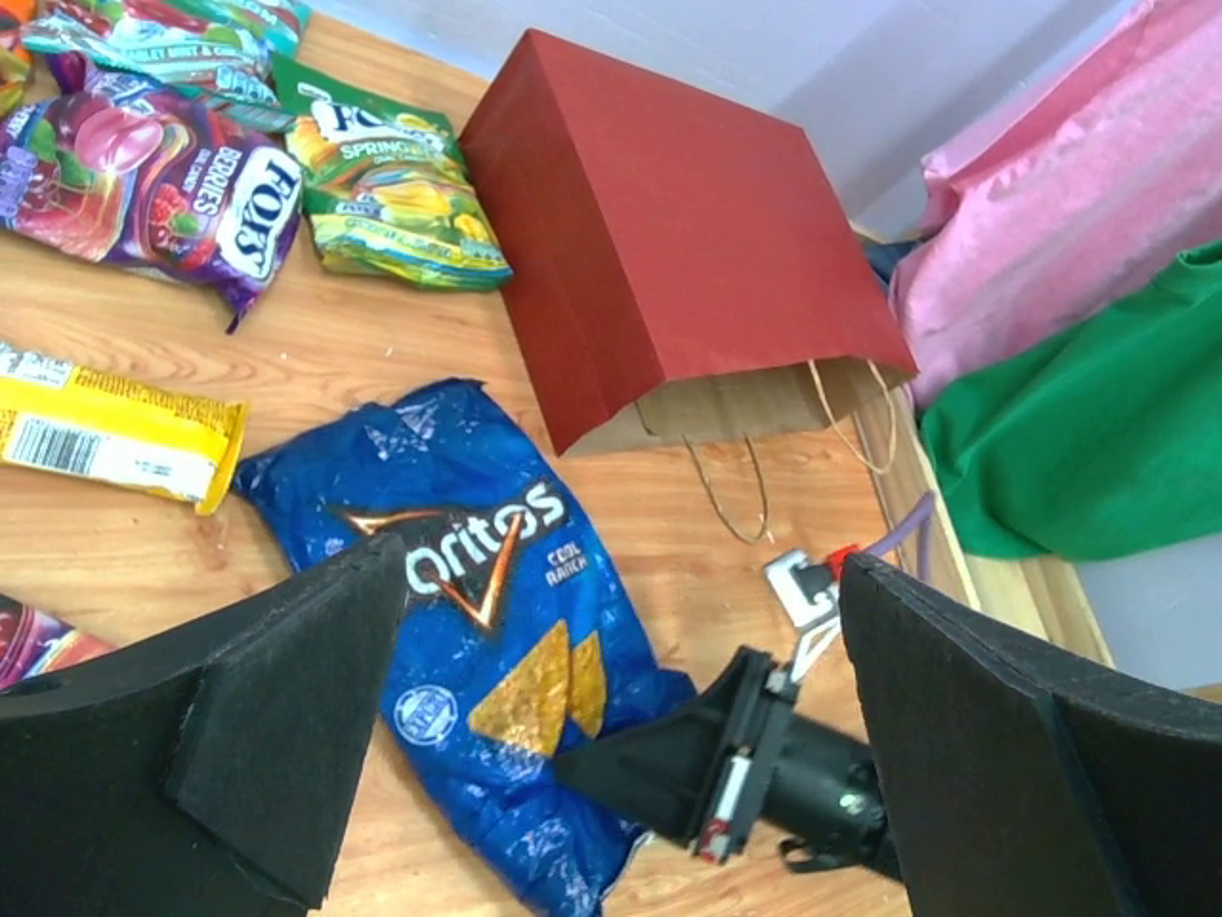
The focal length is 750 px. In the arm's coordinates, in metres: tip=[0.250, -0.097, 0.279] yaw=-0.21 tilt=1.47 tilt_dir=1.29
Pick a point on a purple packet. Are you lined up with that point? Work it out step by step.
Purple packet: pixel (128, 176)
Where the gripper would land if lowered vertically: (291, 765)
Error right in the picture ≈ -0.156 m
Error up in the picture ≈ 0.253 m
Picture right, in the arm's axes = (cos(yaw), sin(yaw)) = (cos(-0.21), sin(-0.21)) = (0.978, -0.208)
Picture up, in the arm's axes = (-sin(yaw), cos(yaw)) = (0.208, 0.978)
Move = error right · picture right + error up · picture up = -0.156 · (0.978, -0.208) + 0.253 · (0.208, 0.978) = (-0.100, 0.280) m
New position = tip + move = (0.250, -0.097) + (-0.100, 0.280) = (0.150, 0.183) m
Length of the move = √((-0.100)² + 0.280²) = 0.297 m
Lined up (within 0.02 m)? 0.297 ≥ 0.02, so no
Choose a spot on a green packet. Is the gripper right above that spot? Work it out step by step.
Green packet: pixel (392, 209)
Where the gripper would land if lowered vertically: (291, 765)
Error right in the picture ≈ -0.030 m (measured in the arm's xy plane; from this camera angle, the point appears right of the landing spot)
Error up in the picture ≈ 0.325 m
Picture right, in the arm's axes = (cos(yaw), sin(yaw)) = (cos(-0.21), sin(-0.21)) = (0.978, -0.208)
Picture up, in the arm's axes = (-sin(yaw), cos(yaw)) = (0.208, 0.978)
Move = error right · picture right + error up · picture up = -0.030 · (0.978, -0.208) + 0.325 · (0.208, 0.978) = (0.038, 0.324) m
New position = tip + move = (0.250, -0.097) + (0.038, 0.324) = (0.288, 0.227) m
Length of the move = √(0.038² + 0.324²) = 0.326 m
Lined up (within 0.02 m)? 0.326 ≥ 0.02, so no
